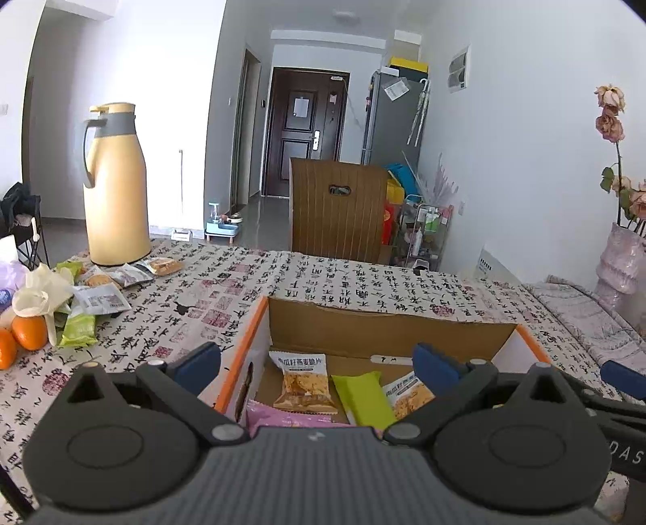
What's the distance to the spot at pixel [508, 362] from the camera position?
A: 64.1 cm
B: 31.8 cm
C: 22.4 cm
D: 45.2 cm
B: 31.8 cm
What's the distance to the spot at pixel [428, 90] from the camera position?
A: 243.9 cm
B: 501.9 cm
A: 243.9 cm
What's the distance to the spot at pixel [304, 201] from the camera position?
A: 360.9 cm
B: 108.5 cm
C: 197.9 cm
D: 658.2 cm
B: 108.5 cm
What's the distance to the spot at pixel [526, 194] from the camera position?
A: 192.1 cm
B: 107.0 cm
B: 107.0 cm
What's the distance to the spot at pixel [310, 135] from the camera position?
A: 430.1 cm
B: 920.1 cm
A: 430.1 cm
